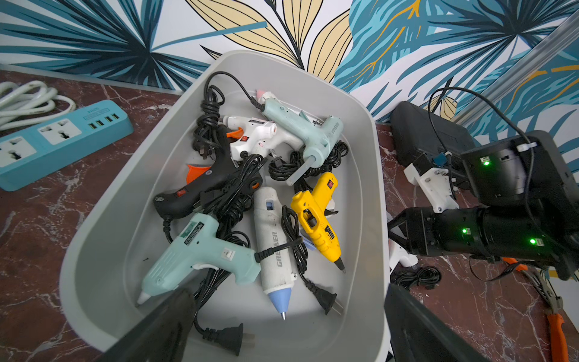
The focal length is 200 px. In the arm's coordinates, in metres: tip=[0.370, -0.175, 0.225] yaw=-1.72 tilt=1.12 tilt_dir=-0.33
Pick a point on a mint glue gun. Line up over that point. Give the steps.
Mint glue gun: at (196, 250)
Where the gripper would land: (233, 318)
Error right in the picture ≈ -0.056 m
Error up in the picture ≈ 0.058 m
Picture right, in the arm's axes = (cos(yaw), sin(yaw)) = (cos(-1.72), sin(-1.72)) = (-0.149, -0.989)
Picture up, in the arm's axes = (-sin(yaw), cos(yaw)) = (0.989, -0.149)
Move = error right × picture right + error up × picture up = -0.056 × (-0.149, -0.989) + 0.058 × (0.989, -0.149) = (0.066, 0.047) m
New position = tip + move = (0.370, -0.175) + (0.066, 0.047) = (0.436, -0.128) m
Distance to move = √(0.066² + 0.047²) = 0.081 m
Already lined up (within 0.02 m)? 0.081 ≥ 0.02, so no
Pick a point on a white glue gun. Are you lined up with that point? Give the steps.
White glue gun: at (262, 137)
Where the gripper would land: (233, 318)
Error right in the picture ≈ 0.006 m
Error up in the picture ≈ 0.245 m
Picture right, in the arm's axes = (cos(yaw), sin(yaw)) = (cos(-1.72), sin(-1.72)) = (-0.149, -0.989)
Picture up, in the arm's axes = (-sin(yaw), cos(yaw)) = (0.989, -0.149)
Move = error right × picture right + error up × picture up = 0.006 × (-0.149, -0.989) + 0.245 × (0.989, -0.149) = (0.241, -0.042) m
New position = tip + move = (0.370, -0.175) + (0.241, -0.042) = (0.611, -0.217) m
Distance to move = √(0.241² + (-0.042)²) = 0.245 m
Lined up (within 0.02 m)? 0.245 ≥ 0.02, so no
